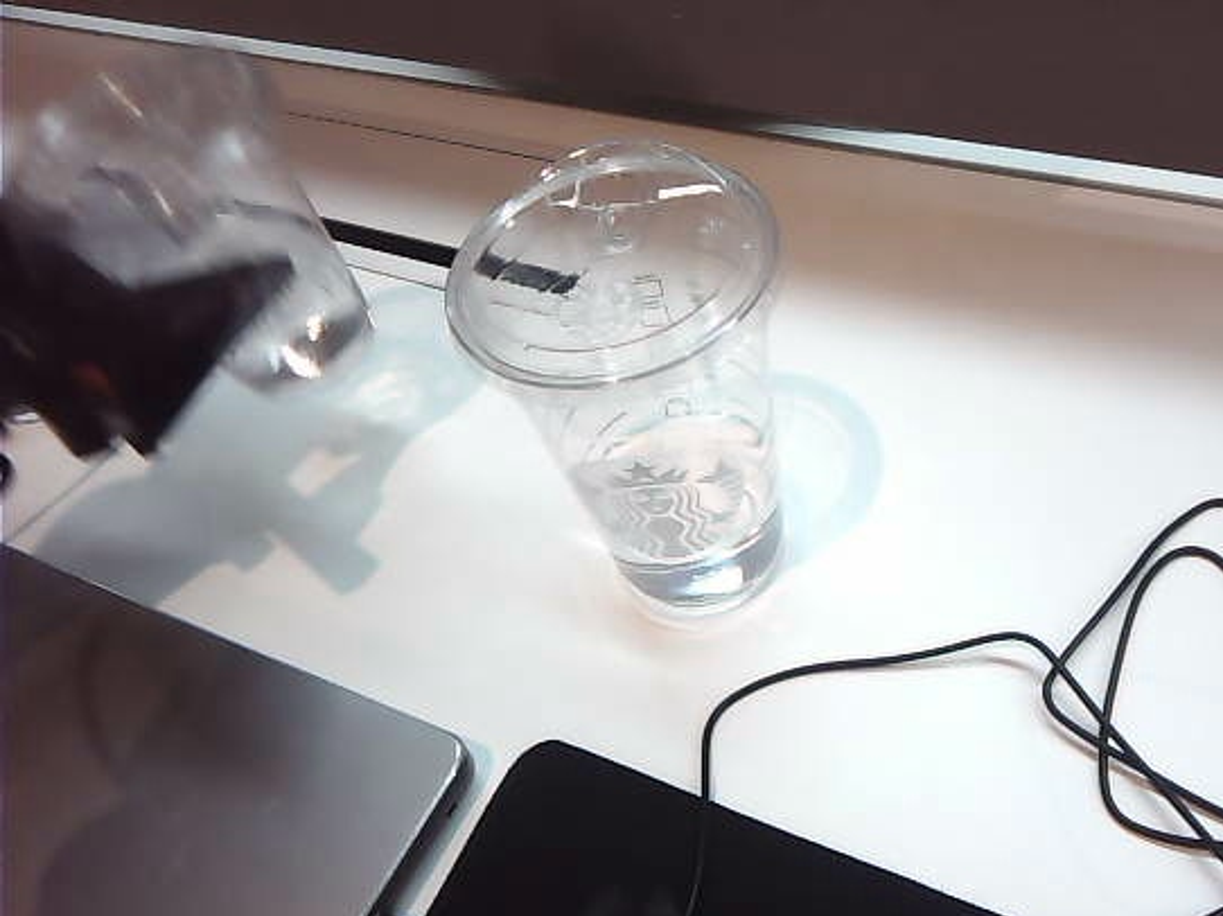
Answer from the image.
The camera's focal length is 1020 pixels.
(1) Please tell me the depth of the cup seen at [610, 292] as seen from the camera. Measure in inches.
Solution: 11.3 in
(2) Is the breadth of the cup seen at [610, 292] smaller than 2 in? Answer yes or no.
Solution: No
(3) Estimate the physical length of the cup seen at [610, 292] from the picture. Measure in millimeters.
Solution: 137 mm
